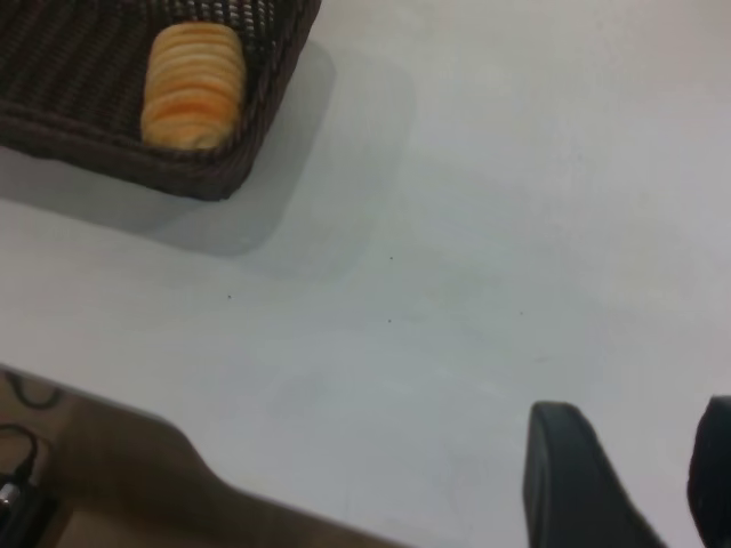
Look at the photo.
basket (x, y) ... (69, 63)
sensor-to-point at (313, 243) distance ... 47 cm.
